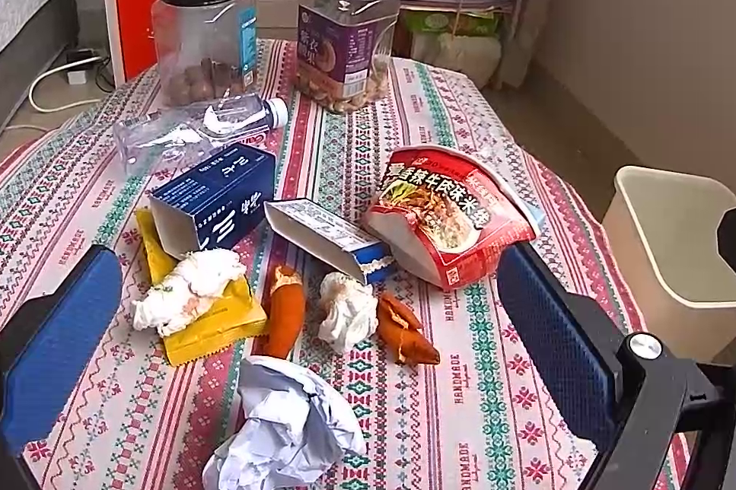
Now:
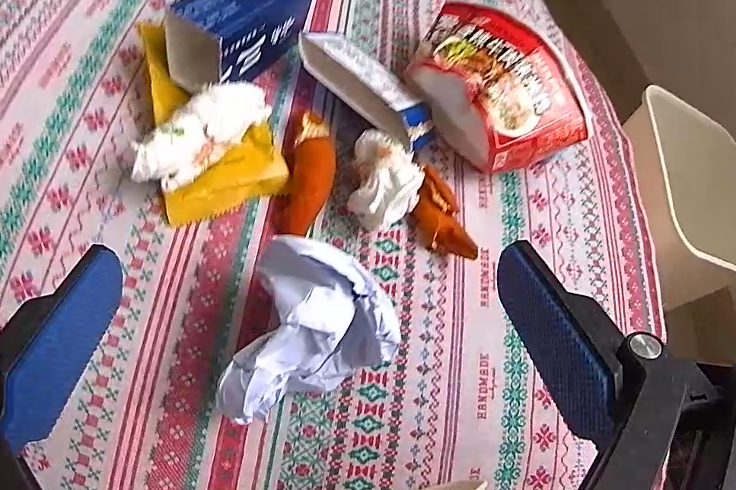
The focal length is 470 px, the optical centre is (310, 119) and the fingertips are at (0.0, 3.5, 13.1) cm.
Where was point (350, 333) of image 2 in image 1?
[310, 427]
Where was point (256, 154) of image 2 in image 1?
[237, 303]
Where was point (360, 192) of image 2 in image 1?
[324, 323]
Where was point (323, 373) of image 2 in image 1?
[297, 465]
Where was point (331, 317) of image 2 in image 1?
[286, 412]
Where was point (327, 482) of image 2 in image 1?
out of view
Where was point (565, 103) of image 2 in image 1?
[505, 212]
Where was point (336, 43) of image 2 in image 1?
[299, 206]
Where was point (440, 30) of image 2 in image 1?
[389, 177]
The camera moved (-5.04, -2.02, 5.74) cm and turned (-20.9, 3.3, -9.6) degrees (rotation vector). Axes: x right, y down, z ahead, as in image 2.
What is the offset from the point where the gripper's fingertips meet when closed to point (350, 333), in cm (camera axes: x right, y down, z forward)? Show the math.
In image 1: (310, 427)
Lens distortion: too large to triangulate
Depth by eye ≈ 19.0 cm
Right of the camera ≈ 1.8 cm
Down from the camera ≈ 9.4 cm
From the fingertips = (right, down, depth) - fingertips = (1.8, 9.4, 19.0) - (0.0, 3.5, 13.1) = (1.8, 5.9, 5.9) cm
Would the fingertips close on that exact spot? no
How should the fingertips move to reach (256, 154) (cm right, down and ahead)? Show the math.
In image 1: (237, 303)
Lens distortion: too large to triangulate
Depth by eye ≈ 28.0 cm
Right of the camera = (x - centre x) × depth / focal length = (256 - 310) × 28.0 / 470 = -3.2 cm
Down from the camera = (y - centre y) × depth / focal length = (154 - 119) × 28.0 / 470 = 2.1 cm
From the fingertips = (right, down, depth) - fingertips = (-3.2, 2.1, 28.0) - (0.0, 3.5, 13.1) = (-3.2, -1.4, 14.9) cm
Would the fingertips close on that exact spot? no
